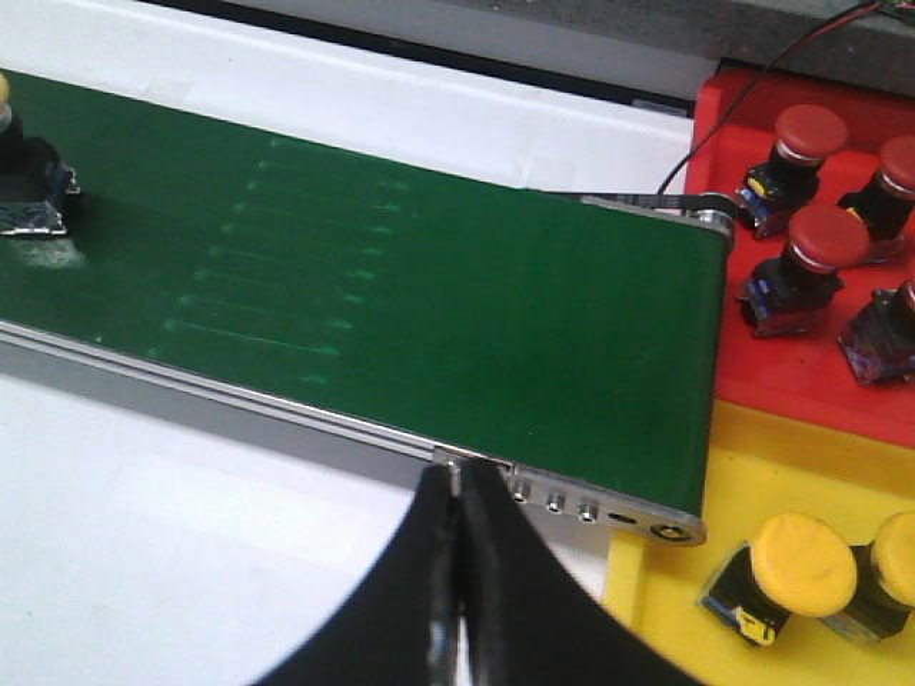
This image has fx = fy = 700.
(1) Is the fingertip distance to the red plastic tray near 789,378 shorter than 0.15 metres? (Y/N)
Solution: N.
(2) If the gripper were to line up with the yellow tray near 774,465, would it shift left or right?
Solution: Right.
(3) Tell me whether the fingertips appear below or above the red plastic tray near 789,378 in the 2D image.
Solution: Below.
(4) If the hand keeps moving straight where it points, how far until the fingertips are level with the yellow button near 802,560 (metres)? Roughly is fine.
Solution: 0.12 metres.
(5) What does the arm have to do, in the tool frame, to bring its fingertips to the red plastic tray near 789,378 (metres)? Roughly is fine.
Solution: 0.18 metres to the right, 0.09 metres down and 0.26 metres forward.
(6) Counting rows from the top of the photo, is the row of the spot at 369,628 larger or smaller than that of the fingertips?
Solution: Larger.
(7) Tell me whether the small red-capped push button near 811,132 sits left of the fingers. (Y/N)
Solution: N.
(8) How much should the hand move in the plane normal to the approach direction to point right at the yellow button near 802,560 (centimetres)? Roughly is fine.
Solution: 12 centimetres to the right and 10 centimetres down.
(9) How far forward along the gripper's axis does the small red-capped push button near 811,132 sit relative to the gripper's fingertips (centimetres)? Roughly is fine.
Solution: 30 centimetres.
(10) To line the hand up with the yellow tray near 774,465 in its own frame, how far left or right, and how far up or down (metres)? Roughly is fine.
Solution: 0.16 metres to the right and 0.12 metres down.
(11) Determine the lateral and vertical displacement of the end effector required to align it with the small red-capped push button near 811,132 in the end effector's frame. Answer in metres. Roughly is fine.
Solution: 0.19 metres to the right and 0.03 metres up.
